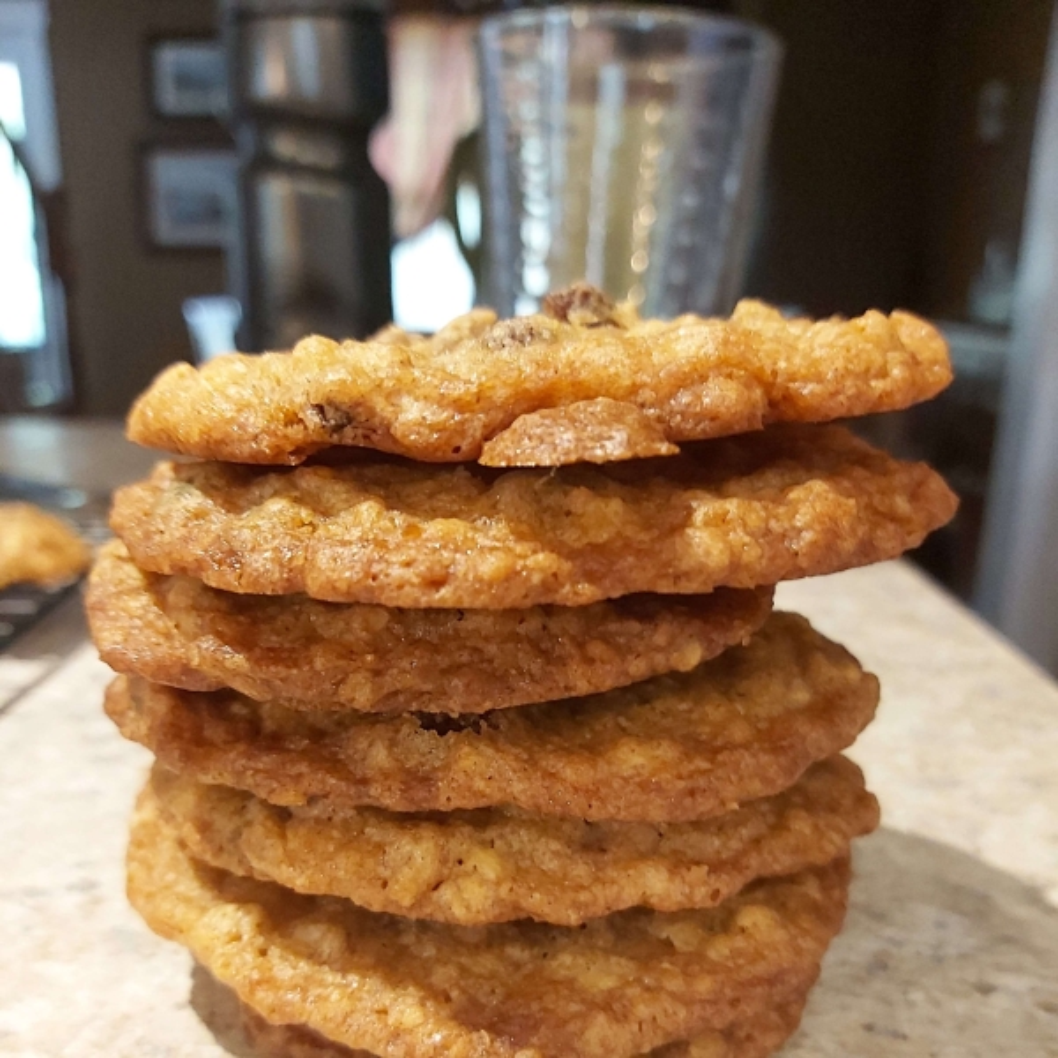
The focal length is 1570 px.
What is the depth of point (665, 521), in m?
0.147
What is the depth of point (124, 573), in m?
0.168
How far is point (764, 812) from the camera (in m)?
0.166
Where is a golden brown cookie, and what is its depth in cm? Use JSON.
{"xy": [535, 526], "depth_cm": 14.5}
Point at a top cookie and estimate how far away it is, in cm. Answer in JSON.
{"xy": [545, 385], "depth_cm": 14.6}
